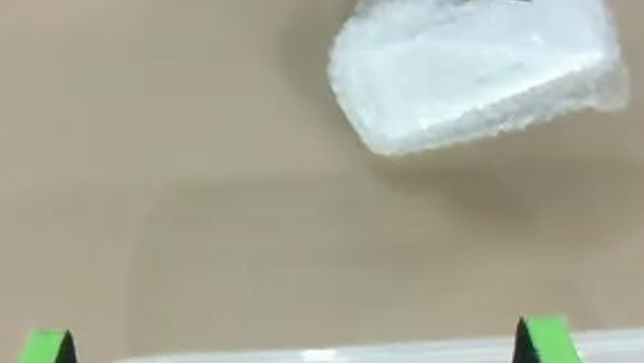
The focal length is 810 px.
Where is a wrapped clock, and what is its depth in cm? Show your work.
Position in the image: (477, 65)
Edge pixels: (331, 84), (618, 43)
Size in the image = √((618 - 331)² + (84 - 43)²) = 290 px
Real size ≈ 15.7 cm
Depth = focal length × real size / size in the image = 810 × 15.7 / 290 = 43.9 cm
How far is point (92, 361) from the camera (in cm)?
46.8
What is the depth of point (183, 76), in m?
0.519
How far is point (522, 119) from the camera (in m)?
0.433
